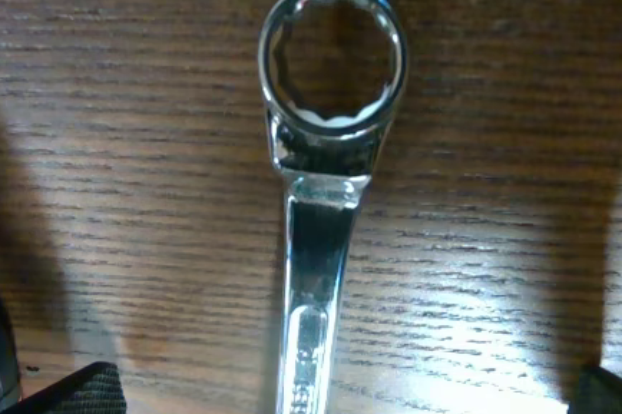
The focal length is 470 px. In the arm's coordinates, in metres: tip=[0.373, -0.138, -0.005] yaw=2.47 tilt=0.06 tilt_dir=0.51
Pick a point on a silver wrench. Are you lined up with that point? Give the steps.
Silver wrench: at (323, 148)
Where the gripper would land: (345, 372)
Offset right in the picture ~ -0.003 m
Offset up in the picture ~ 0.052 m
Picture right, in the arm's axes = (cos(yaw), sin(yaw)) = (cos(2.47), sin(2.47)) = (-0.783, 0.622)
Picture up, in the arm's axes = (-sin(yaw), cos(yaw)) = (-0.622, -0.783)
Move = offset right * picture right + offset up * picture up = -0.003 * (-0.783, 0.622) + 0.052 * (-0.622, -0.783) = (-0.030, -0.043) m
Target = tip + move = (0.373, -0.138) + (-0.030, -0.043) = (0.343, -0.181) m
Distance to move = sqrt((-0.030)**2 + (-0.043)**2) = 0.052 m
Lined up (within 0.02 m)? 0.052 >= 0.02, so no
